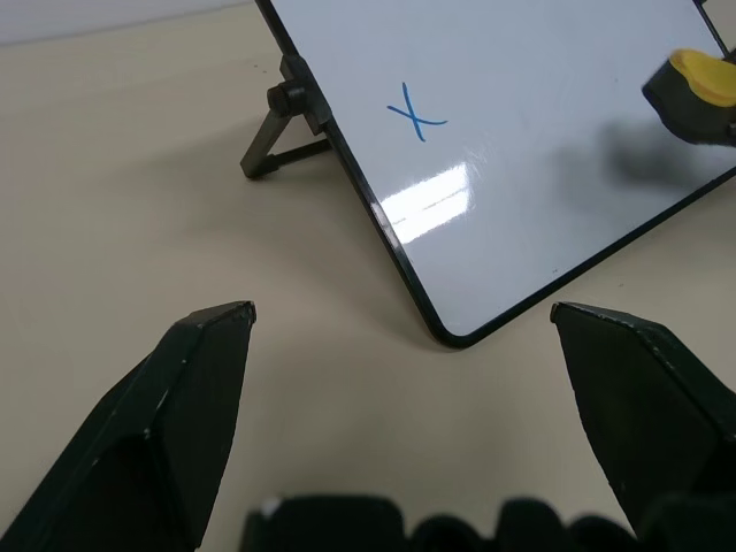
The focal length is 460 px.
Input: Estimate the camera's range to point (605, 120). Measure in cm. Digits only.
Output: 24.6
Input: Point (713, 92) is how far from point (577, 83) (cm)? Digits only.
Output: 8.2
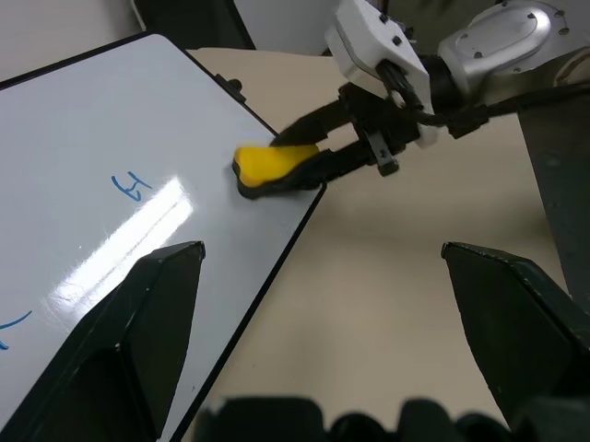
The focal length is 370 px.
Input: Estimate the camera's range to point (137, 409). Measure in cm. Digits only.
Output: 6.4
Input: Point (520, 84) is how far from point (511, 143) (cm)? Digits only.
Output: 23.4
